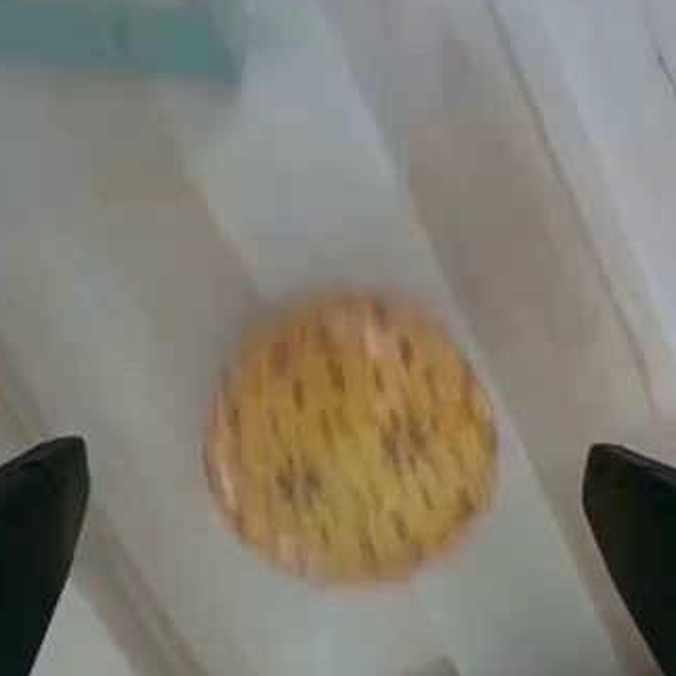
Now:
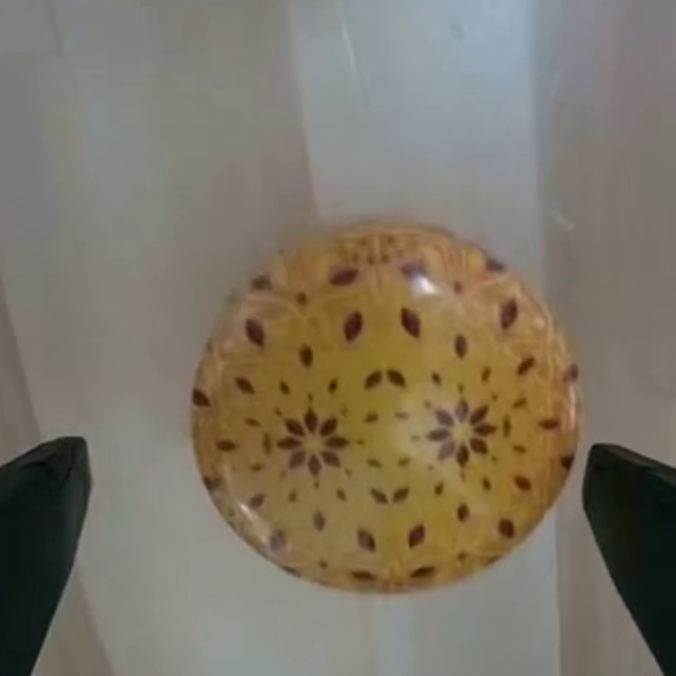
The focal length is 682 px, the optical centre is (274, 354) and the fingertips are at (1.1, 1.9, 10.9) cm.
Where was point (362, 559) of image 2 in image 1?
[369, 562]
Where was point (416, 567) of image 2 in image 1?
[412, 555]
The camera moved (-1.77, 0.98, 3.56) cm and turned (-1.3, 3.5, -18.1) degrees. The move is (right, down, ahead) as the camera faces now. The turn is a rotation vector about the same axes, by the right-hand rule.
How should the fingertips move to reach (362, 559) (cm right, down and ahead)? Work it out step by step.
In image 1: (369, 562)
Lens distortion: small
Without the rotation = (369, 562) rotated by (1.3, -3.5, 18.1) degrees = (261, 557)
Disparity in x = 261 - 362 = -101 px
Pixels from centre = 261 - 274 = -13 px
Depth = (focal length × move right - pixels from centre × move ahead) / disparity = (682 × (-1.77) - (-13) × 3.56) / (-101) = (-1207.14 - (-46.28)) / (-101) = -1160.86 / (-101) = 11.5 cm
Right of the camera = (x - centre x) × depth / focal length = (362 - 274) × 11.5 / 682 = 1.5 cm
Down from the camera = (y - centre y) × depth / focal length = (559 - 354) × 11.5 / 682 = 3.5 cm
From the fingertips = (right, down, depth) - fingertips = (1.5, 3.5, 11.5) - (1.1, 1.9, 10.9) = (0.4, 1.6, 0.6) cm
Would closing now pinch that exact spot? maybe
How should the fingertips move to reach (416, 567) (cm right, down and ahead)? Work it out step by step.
In image 1: (412, 555)
Lens distortion: small
Without the rotation = (412, 555) rotated by (1.3, -3.5, 18.1) degrees = (303, 563)
Disparity in x = 303 - 416 = -113 px
Pixels from centre = 303 - 274 = 29 px
Depth = (focal length × move right - pixels from centre × move ahead) / disparity = (682 × (-1.77) - 29 × 3.56) / (-113) = (-1207.14 - 103.24) / (-113) = -1310.38 / (-113) = 11.6 cm
Right of the camera = (x - centre x) × depth / focal length = (416 - 274) × 11.6 / 682 = 2.4 cm
Down from the camera = (y - centre y) × depth / focal length = (567 - 354) × 11.6 / 682 = 3.6 cm
From the fingertips = (right, down, depth) - fingertips = (2.4, 3.6, 11.6) - (1.1, 1.9, 10.9) = (1.3, 1.7, 0.7) cm
Would closing now pinch that exact spot? no
